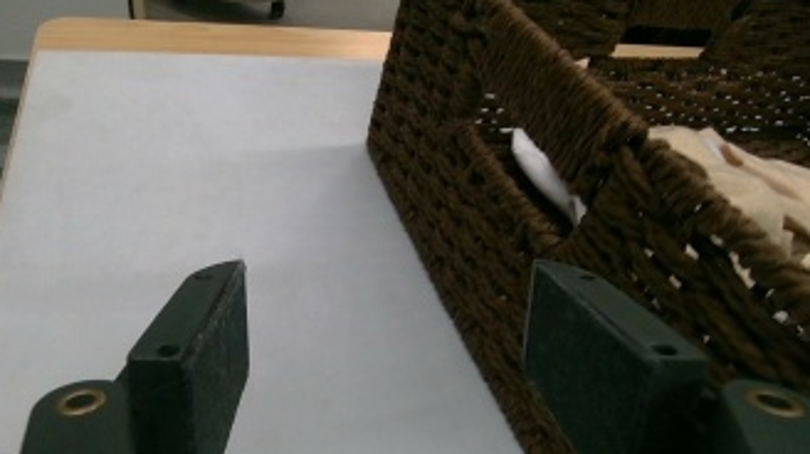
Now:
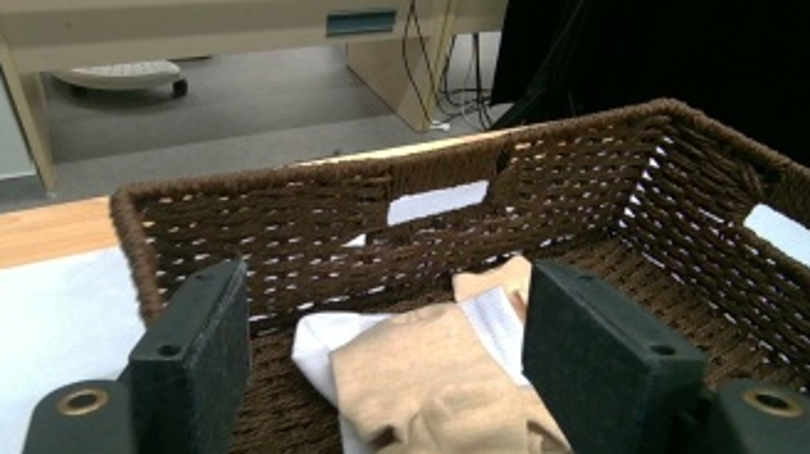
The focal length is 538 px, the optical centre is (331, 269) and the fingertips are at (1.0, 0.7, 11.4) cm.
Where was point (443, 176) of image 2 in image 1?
[684, 8]
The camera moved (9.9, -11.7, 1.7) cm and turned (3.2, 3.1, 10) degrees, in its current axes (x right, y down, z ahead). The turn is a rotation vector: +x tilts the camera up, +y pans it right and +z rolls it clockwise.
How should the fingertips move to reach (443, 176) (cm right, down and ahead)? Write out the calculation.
Same point in image 1: (684, 8)
Lens distortion: small
Without the rotation = (684, 8) rotated by (-3.2, -3.1, -10) degrees = (591, 0)
Disparity in y = 0 − 176 = -176 px
Pixels from centre = 0 − 269 = -269 px
Depth = (focal length × move down − pixels from centre × move ahead) ÷ disparity = (538 × (-11.7) − (-269) × 1.7) ÷ (-176) = (-6294.6 − (-457.3)) ÷ (-176) = -5837.3 ÷ (-176) = 33.2 cm
Right of the camera = (x − centre x) × depth ÷ focal length = (443 − 331) × 33.2 ÷ 538 = 6.9 cm
Down from the camera = (y − centre y) × depth ÷ focal length = (176 − 269) × 33.2 ÷ 538 = -5.7 cm
From the fingertips = (right, down, depth) − fingertips = (6.9, -5.7, 33.2) − (1.0, 0.7, 11.4) = (5.9, -6.4, 21.8) cm
If I closed now, would that point be between the fingertips? no
